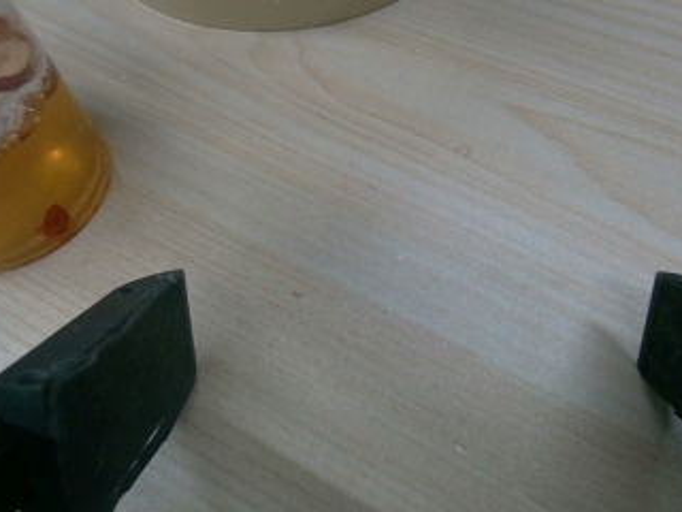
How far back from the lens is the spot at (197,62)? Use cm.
14.3 cm or so.
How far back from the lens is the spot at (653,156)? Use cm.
11.7 cm or so.
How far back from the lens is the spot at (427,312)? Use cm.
10.2 cm or so.
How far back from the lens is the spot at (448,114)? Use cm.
12.8 cm or so.
